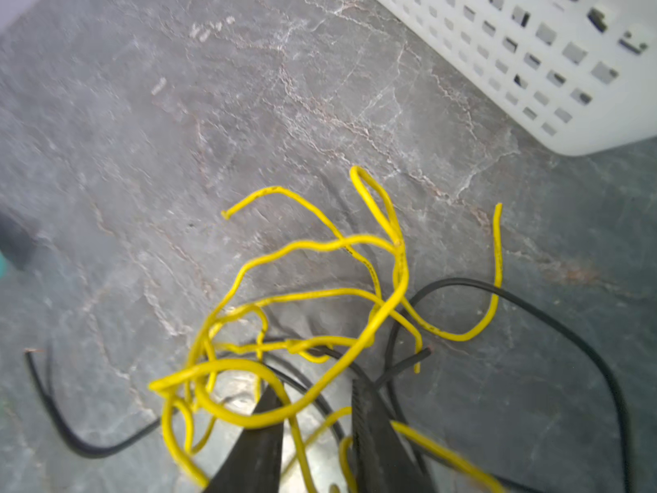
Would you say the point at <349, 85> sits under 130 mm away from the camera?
No
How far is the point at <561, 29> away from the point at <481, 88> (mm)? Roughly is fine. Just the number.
62
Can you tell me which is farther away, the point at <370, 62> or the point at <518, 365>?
point at <370, 62>
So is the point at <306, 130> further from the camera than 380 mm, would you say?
No
